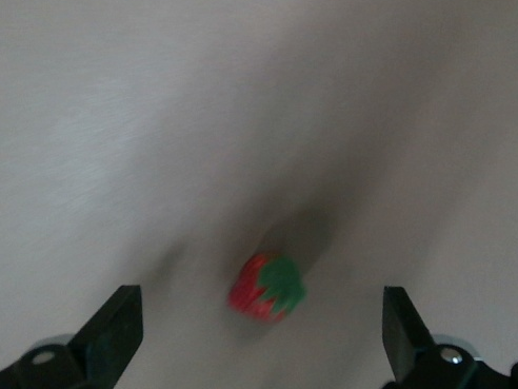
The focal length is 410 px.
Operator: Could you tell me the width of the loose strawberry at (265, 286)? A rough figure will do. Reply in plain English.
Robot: Somewhere near 3 centimetres.
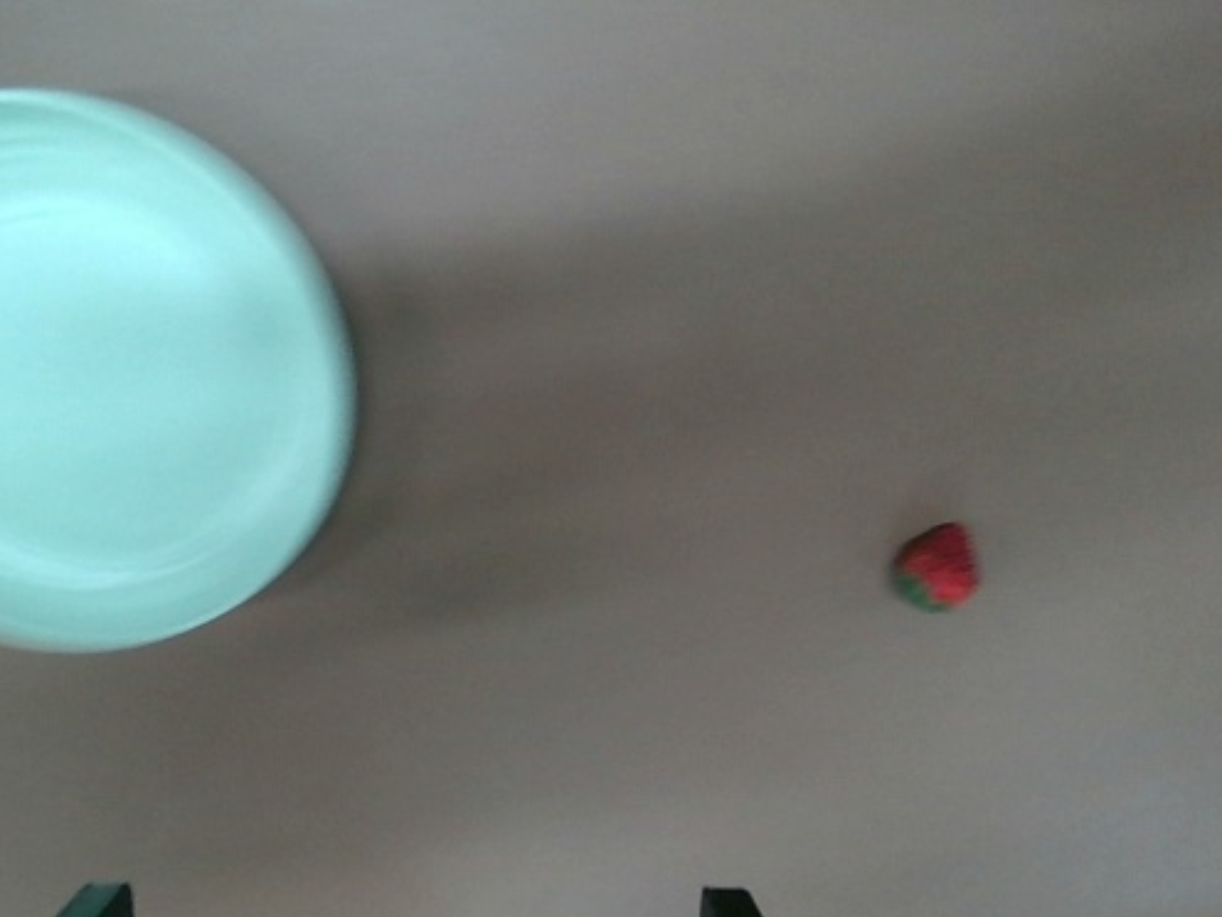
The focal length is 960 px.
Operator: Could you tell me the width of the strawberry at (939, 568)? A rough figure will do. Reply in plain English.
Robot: Somewhere near 4 centimetres.
